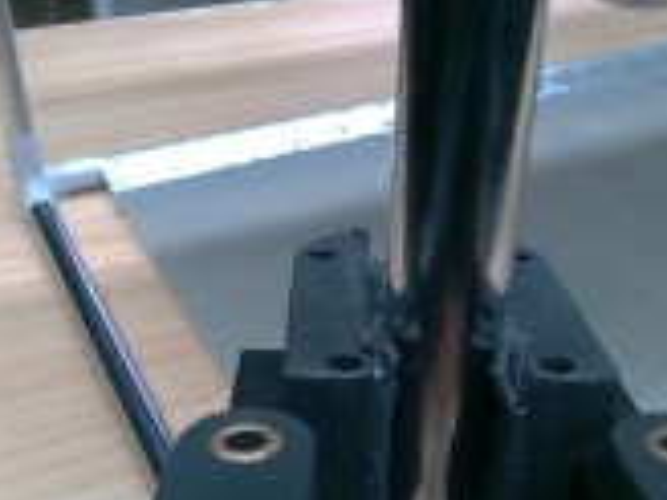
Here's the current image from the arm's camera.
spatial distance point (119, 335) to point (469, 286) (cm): 19.9
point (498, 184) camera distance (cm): 7.6
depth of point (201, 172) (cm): 35.4
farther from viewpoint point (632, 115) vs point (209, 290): point (632, 115)
